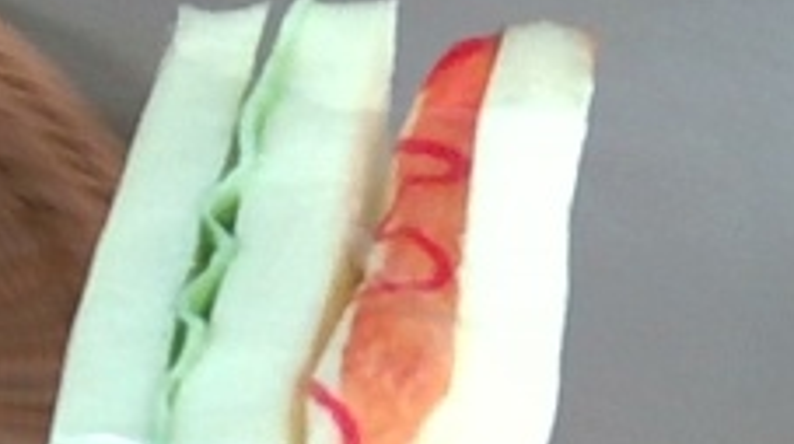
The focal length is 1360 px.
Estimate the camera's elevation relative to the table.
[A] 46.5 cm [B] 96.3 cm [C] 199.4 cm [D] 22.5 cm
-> [A]
